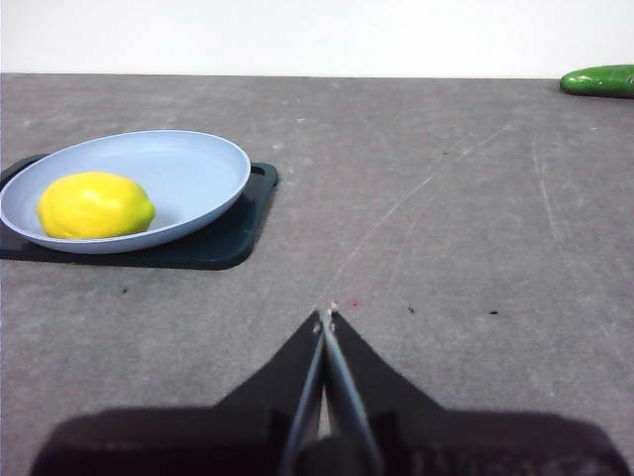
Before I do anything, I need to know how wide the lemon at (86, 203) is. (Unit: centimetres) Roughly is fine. Measured across, the lemon at (86, 203) comes to 5 cm.
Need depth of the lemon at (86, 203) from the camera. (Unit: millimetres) The distance from the camera to the lemon at (86, 203) is 301 mm.
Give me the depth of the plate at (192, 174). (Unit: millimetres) The depth of the plate at (192, 174) is 425 mm.
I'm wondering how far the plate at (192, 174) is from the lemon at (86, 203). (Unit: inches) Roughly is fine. The distance from the lemon at (86, 203) to the plate at (192, 174) is 5 in.
